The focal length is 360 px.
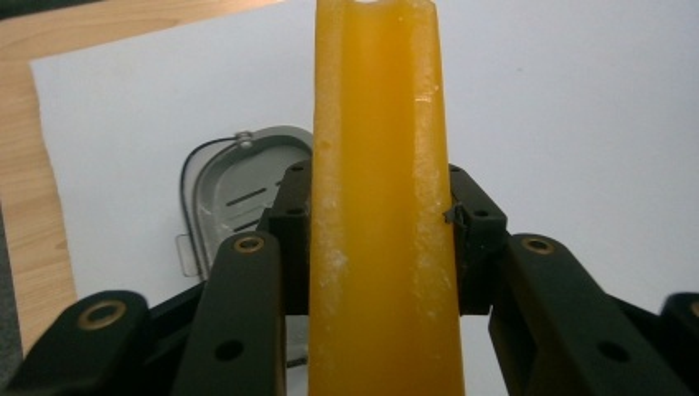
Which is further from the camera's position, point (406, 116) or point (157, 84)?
point (157, 84)

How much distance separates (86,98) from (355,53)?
0.24 metres

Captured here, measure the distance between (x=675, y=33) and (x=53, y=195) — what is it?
0.54m

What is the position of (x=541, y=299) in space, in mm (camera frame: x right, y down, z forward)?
(32, 17, 60)

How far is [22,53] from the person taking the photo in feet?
0.88

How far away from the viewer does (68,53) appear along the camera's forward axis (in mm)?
256

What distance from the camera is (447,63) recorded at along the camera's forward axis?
0.973 feet

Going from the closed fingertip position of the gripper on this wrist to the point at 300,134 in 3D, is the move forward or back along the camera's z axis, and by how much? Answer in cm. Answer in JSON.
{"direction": "forward", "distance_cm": 9.4}

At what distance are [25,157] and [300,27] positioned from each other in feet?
0.72

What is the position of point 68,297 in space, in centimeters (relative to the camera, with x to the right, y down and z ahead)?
(-17.6, 6.2, 22.1)

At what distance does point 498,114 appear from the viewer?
28.6cm

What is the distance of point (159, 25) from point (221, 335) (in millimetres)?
306

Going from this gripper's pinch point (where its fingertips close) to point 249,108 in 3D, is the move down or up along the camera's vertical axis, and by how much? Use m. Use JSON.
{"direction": "up", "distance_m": 0.061}

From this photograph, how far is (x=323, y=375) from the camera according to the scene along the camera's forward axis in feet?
0.24

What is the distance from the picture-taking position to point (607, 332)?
0.05 m

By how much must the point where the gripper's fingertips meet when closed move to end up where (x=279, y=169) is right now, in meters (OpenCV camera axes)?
(-0.046, -0.012, 0.101)

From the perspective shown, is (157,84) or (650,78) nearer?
(157,84)

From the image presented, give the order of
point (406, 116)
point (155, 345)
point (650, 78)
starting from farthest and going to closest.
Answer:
point (650, 78), point (406, 116), point (155, 345)

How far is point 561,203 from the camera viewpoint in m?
0.27

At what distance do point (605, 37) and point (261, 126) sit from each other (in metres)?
0.32

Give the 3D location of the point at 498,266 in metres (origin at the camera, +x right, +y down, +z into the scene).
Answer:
(0.033, 0.015, 0.080)

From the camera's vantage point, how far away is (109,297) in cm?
6.1

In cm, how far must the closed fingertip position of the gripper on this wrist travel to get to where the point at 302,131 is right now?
10.4

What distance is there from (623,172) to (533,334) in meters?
0.29

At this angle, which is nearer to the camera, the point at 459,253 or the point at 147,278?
the point at 459,253

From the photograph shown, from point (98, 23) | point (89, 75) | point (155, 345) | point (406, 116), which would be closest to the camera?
point (155, 345)

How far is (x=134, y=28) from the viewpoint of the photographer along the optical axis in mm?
280
